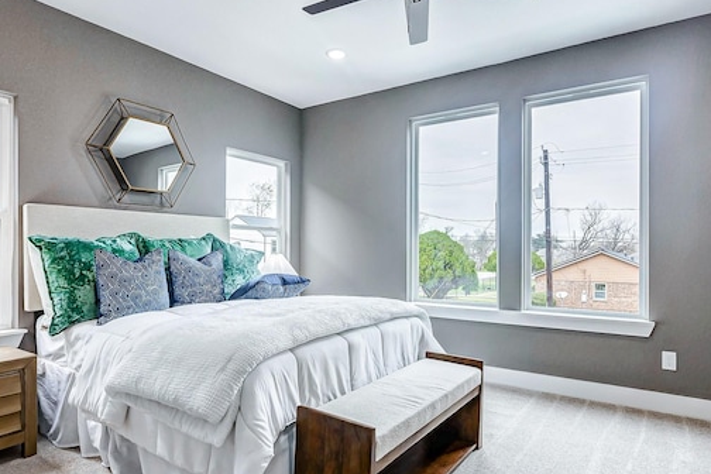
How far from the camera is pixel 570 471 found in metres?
2.17

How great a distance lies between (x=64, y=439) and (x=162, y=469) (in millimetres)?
1001

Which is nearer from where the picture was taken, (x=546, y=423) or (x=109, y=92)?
(x=546, y=423)

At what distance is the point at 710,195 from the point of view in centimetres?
295

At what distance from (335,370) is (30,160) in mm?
2435

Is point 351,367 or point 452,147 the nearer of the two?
point 351,367

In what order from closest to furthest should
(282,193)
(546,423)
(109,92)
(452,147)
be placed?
(546,423) < (109,92) < (452,147) < (282,193)

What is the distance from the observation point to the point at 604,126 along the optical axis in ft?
11.3

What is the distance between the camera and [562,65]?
354 cm

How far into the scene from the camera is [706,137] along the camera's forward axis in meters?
2.98

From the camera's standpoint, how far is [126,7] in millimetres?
3022

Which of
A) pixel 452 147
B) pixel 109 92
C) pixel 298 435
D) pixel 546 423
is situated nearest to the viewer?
pixel 298 435

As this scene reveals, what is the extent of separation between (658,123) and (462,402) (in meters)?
2.48

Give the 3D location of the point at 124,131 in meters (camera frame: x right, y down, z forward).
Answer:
(-1.73, -0.78, 3.36)

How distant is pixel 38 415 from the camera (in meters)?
2.63

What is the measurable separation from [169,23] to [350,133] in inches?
78.8

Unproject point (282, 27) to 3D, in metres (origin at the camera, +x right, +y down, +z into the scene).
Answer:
(-0.52, -1.50, 3.25)

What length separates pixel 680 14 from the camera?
9.90 feet

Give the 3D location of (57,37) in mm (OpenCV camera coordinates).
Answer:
(-1991, -1327, 3032)

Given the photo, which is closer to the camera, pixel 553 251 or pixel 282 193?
pixel 553 251

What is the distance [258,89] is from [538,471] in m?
4.03

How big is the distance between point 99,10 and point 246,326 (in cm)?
257

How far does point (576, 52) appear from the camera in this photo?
3.49 m
